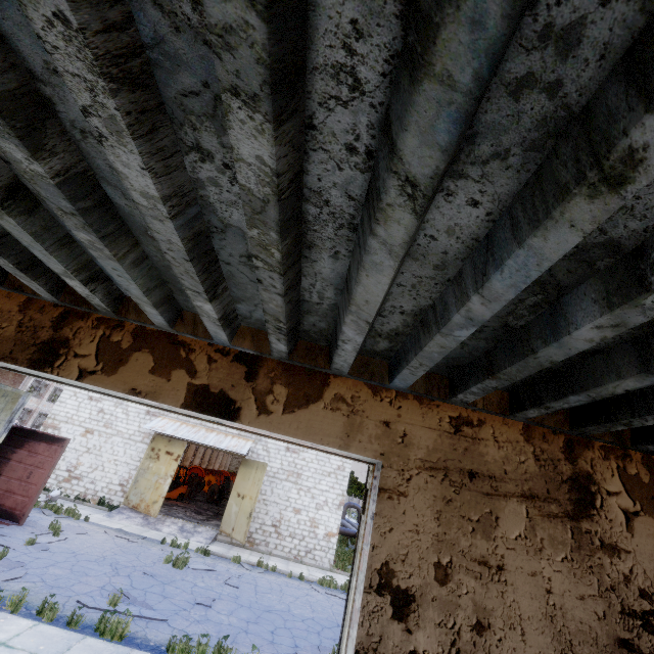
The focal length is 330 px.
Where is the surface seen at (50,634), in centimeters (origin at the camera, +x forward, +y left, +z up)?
(641, 542, -602)

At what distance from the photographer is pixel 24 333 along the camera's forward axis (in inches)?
111

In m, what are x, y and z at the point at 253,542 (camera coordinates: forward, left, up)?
(17.98, 4.02, -11.83)

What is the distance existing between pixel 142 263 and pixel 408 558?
9.09 feet

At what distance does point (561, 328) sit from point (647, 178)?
89 cm

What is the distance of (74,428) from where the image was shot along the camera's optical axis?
64.5 feet

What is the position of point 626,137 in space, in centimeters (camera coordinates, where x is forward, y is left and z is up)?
(80, -73, 46)

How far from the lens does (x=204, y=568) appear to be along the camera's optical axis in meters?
12.3

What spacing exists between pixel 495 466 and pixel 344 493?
18854mm

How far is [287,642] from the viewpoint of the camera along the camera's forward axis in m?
8.57

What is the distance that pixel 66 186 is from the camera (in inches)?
59.6

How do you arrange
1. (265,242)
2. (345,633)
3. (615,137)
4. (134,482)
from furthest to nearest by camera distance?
(134,482), (345,633), (265,242), (615,137)

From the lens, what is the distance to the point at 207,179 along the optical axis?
4.76ft

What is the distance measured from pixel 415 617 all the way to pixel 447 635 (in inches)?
9.0

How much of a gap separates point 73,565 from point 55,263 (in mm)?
12151

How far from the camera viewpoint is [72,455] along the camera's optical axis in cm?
1905

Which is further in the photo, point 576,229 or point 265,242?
point 265,242

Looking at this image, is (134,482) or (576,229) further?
(134,482)

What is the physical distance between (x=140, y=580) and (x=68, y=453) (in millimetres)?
13090

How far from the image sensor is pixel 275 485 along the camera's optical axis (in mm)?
19250

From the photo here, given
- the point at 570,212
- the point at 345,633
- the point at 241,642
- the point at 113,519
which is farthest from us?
the point at 113,519

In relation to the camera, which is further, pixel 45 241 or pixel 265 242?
pixel 45 241

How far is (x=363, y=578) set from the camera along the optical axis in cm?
233
